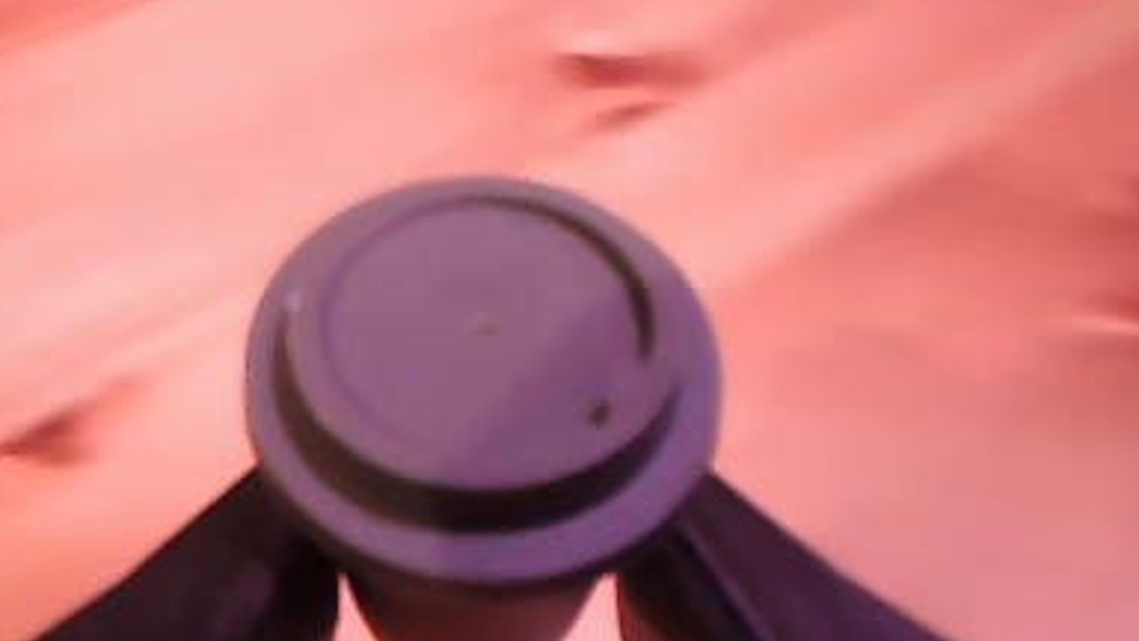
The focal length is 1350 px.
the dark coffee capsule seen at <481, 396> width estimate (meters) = 0.032
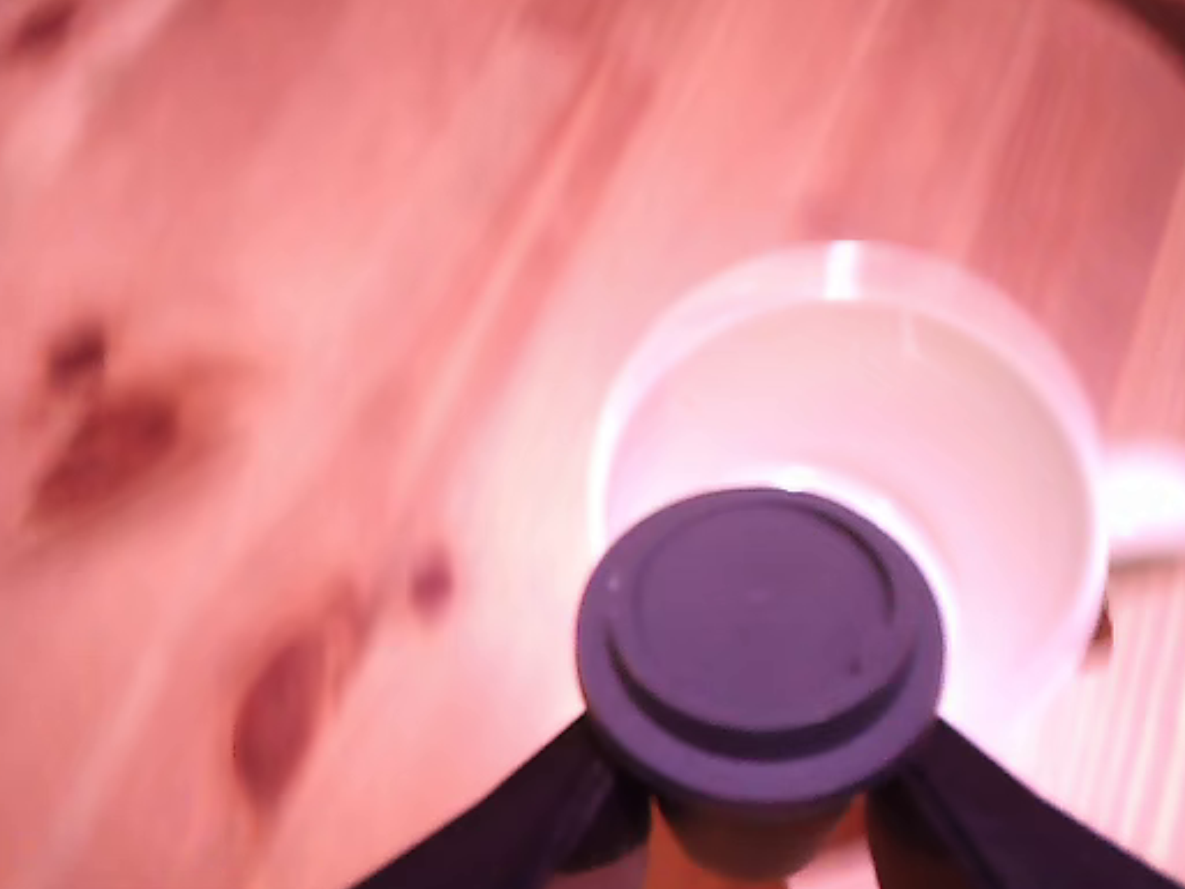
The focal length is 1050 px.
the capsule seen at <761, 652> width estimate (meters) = 0.030
